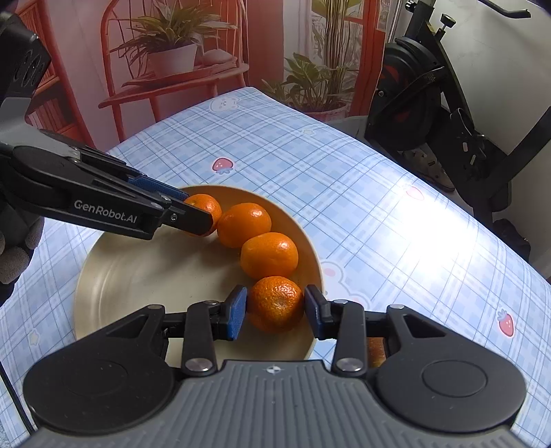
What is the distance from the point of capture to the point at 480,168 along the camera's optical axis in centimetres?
61.4

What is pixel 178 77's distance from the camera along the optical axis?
61.3cm

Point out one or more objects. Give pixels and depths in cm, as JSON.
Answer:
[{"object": "shallow beige bowl", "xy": [113, 276], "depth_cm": 18.6}, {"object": "counter", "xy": [344, 193], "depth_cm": 26.0}]

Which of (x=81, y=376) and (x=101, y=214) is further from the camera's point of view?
(x=101, y=214)

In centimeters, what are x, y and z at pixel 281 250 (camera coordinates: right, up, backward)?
(0.6, -1.4, -17.1)

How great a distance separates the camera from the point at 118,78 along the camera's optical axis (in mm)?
542

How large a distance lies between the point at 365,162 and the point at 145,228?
10.42 inches

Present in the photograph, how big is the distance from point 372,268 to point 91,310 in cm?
23.2

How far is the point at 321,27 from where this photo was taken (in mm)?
614

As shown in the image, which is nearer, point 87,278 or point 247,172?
point 87,278

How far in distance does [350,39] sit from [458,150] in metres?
0.519

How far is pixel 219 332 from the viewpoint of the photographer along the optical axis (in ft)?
0.299

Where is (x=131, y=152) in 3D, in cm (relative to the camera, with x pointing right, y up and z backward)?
(-19.7, 10.6, -31.4)

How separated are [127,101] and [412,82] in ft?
3.135

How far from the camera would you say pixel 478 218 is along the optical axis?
68.1 cm

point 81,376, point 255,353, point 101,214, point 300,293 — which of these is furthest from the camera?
point 255,353

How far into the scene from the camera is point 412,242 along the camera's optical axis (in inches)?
8.73

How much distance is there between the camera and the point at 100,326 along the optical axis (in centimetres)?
15.6
